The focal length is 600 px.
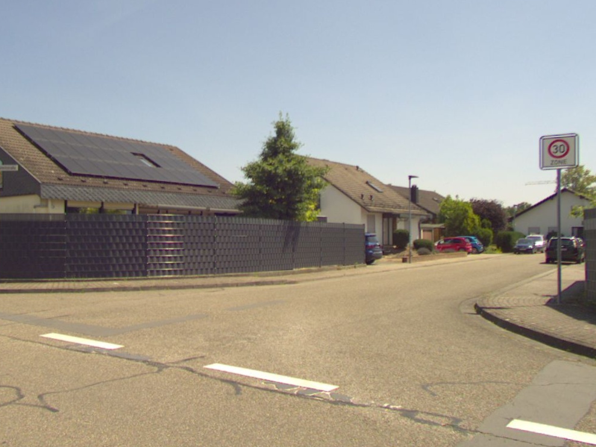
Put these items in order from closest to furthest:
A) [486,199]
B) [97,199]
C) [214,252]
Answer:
[214,252] < [97,199] < [486,199]

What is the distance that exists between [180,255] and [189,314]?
7.92 metres

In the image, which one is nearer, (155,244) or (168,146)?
(155,244)

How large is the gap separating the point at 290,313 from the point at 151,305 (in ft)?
8.88

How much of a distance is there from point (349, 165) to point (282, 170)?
101 ft

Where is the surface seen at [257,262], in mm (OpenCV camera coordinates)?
(-1421, 1304, 20730)

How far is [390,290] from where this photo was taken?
16.6m

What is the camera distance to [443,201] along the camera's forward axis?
6411 centimetres

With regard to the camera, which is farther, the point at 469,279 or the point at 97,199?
the point at 97,199

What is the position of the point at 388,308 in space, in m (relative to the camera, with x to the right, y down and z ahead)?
(1.75, 1.63, 12.51)

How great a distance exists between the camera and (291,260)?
2309 centimetres

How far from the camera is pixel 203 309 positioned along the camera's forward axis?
10923mm

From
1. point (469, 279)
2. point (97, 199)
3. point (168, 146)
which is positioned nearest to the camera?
point (469, 279)

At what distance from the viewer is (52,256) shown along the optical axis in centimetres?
1594

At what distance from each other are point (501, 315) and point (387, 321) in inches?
85.4

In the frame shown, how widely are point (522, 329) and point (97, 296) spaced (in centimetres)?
855

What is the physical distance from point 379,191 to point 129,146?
912 inches

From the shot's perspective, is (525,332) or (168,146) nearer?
(525,332)

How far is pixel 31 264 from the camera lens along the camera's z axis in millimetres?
15711

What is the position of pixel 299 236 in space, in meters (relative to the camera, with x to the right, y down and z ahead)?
(0.01, 0.48, 23.92)

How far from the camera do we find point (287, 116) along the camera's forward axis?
23.8 meters

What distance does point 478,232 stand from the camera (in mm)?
59469

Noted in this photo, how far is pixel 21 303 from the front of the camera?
38.1ft
